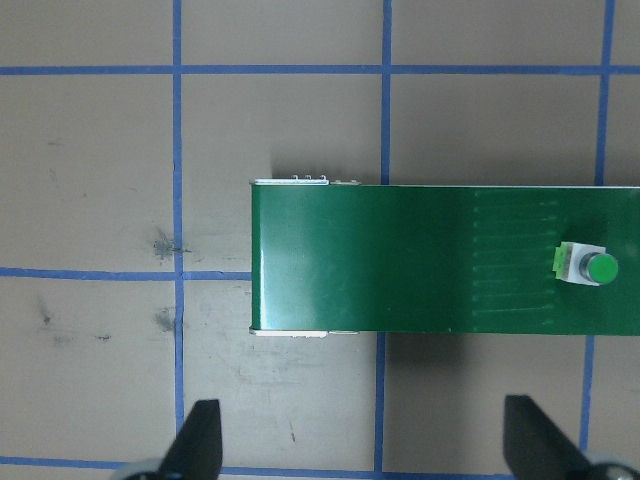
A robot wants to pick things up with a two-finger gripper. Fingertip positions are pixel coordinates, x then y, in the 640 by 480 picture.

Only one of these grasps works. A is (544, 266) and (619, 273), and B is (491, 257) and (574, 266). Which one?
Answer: A

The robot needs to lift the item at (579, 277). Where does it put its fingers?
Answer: [[541, 253], [624, 270]]

